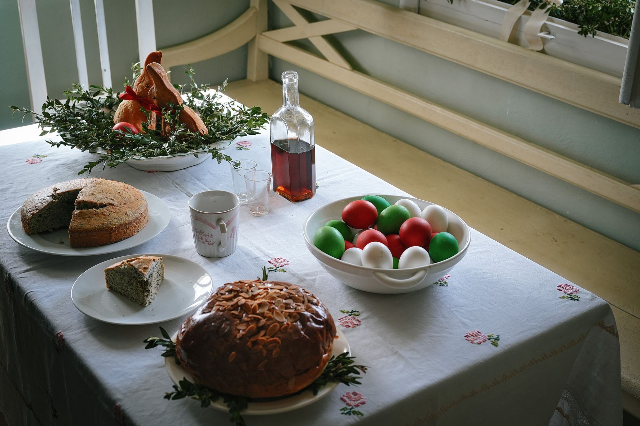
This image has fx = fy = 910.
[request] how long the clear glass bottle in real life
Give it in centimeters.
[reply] ~24 cm
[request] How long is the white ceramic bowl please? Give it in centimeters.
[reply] ~23 cm
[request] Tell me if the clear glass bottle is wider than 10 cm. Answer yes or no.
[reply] no
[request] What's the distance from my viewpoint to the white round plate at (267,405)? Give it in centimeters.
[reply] ~118 cm
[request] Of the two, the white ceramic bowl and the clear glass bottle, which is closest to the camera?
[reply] the white ceramic bowl
